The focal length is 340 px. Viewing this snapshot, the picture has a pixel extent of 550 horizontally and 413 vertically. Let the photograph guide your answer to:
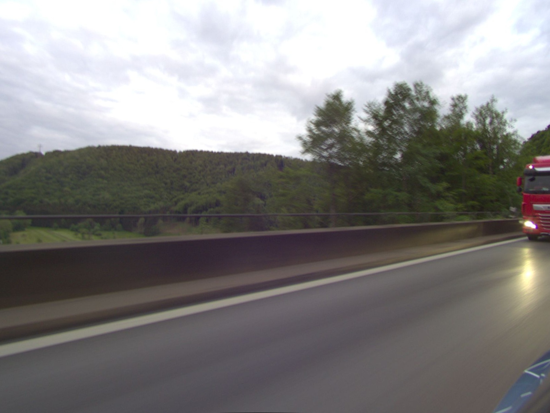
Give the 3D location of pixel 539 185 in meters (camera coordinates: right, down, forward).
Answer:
(12.29, -0.95, 16.41)

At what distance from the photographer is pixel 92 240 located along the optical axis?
5.05 meters

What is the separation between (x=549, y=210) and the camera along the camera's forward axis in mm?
15274

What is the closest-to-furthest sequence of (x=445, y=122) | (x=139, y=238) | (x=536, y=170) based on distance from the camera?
(x=139, y=238), (x=536, y=170), (x=445, y=122)

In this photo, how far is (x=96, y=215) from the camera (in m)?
4.92

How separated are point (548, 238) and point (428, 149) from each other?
31858 mm

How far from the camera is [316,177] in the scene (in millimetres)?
51457

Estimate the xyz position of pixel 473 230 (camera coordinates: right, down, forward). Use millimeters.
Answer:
(8580, 978, 15124)

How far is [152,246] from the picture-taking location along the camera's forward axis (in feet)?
17.5

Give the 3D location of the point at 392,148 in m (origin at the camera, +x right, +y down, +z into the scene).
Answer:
(16.82, -8.00, 49.72)

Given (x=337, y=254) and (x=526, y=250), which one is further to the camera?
(x=526, y=250)

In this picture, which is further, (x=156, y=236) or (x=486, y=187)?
(x=486, y=187)

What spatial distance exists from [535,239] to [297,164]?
4418cm

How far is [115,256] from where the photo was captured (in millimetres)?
4952

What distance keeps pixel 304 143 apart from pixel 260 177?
1251 cm

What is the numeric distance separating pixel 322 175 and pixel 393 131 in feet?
37.5

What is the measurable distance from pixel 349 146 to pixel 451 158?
17977mm

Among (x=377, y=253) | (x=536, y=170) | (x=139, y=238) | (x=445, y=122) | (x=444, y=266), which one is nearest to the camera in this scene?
(x=139, y=238)

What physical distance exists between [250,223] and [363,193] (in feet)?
68.7

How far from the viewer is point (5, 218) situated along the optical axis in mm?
4189

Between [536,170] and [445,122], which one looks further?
[445,122]

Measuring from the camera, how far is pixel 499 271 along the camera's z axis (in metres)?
7.96

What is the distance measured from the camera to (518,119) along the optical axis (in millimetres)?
55265
